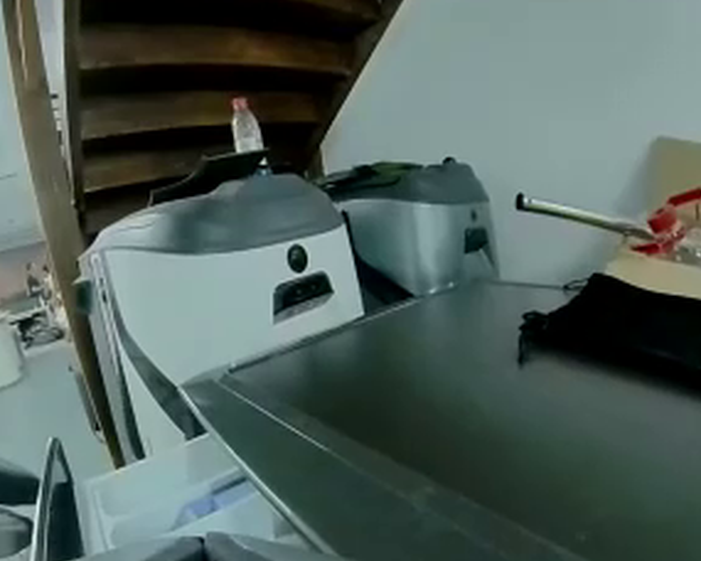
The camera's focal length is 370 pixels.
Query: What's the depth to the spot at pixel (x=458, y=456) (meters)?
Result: Roughly 0.200 m
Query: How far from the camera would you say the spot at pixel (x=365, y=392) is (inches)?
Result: Roughly 11.3 in
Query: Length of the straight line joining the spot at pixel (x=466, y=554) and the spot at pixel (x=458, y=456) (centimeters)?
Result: Roughly 7.1 cm
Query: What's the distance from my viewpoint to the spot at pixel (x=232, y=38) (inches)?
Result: Roughly 48.9 in
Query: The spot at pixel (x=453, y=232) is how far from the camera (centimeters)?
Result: Roughly 113.5 cm
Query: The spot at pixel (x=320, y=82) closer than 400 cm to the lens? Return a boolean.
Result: True
